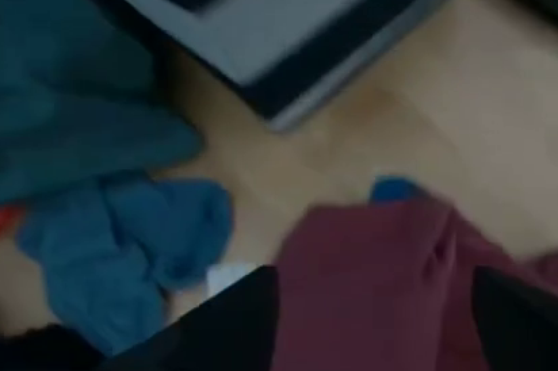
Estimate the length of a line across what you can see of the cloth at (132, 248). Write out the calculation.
True span ≈ 14.5 cm
Edge pixels: (48, 293), (228, 199)
Apparent span = √((228 - 48)² + (293 - 199)²) = 203 px
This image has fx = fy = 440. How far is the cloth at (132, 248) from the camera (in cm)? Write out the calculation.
Depth = focal length × true span / apparent span = 440 × 14.5 / 203 = 31.4 cm
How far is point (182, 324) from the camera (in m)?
0.072
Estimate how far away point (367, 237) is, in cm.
29.0
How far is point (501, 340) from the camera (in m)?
0.090
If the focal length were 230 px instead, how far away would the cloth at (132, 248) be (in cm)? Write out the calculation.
Depth = focal length × true span / apparent span = 230 × 14.5 / 203 = 16.4 cm
